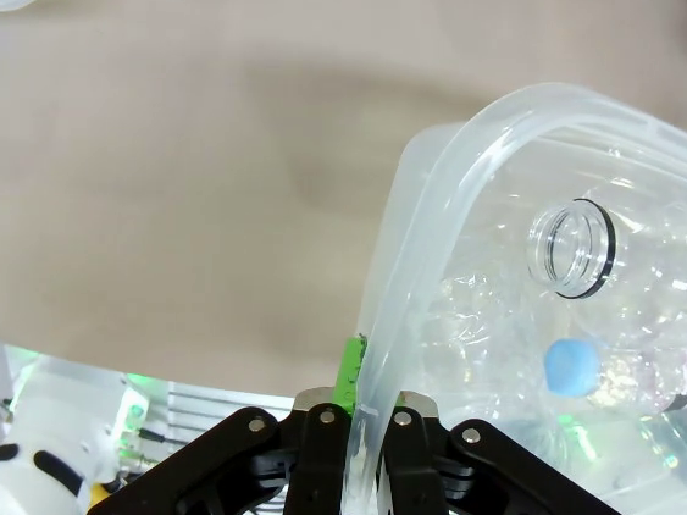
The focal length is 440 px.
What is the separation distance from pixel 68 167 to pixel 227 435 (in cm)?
26.4

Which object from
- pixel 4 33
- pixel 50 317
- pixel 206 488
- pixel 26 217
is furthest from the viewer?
pixel 50 317

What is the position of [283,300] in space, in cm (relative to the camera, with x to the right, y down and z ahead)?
(-4.6, 3.3, 33.4)

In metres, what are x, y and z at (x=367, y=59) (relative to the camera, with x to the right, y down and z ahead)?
(0.016, -0.131, 0.273)

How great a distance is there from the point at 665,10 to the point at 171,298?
493 mm

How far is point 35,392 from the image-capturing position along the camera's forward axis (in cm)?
39.5

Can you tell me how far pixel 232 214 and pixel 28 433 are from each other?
31.7 cm

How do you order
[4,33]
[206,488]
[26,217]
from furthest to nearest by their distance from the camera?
1. [26,217]
2. [4,33]
3. [206,488]

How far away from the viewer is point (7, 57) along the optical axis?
9.05 inches

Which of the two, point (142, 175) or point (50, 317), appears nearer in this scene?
point (142, 175)

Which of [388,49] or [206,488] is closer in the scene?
[206,488]

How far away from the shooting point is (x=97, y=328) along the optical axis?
32.3 cm

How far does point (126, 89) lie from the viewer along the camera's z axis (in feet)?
0.845

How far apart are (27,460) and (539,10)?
0.582m

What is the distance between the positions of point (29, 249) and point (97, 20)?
18.2 centimetres

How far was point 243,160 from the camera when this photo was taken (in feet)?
0.949

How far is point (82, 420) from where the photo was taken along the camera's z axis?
400 millimetres

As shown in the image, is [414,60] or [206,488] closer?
[206,488]

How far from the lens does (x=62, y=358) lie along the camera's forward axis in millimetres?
329

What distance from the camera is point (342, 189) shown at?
0.307 m

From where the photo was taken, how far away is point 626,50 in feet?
0.943

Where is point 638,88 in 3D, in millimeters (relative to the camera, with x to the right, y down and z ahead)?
(254, -146, 302)

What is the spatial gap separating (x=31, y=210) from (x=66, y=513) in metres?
0.276
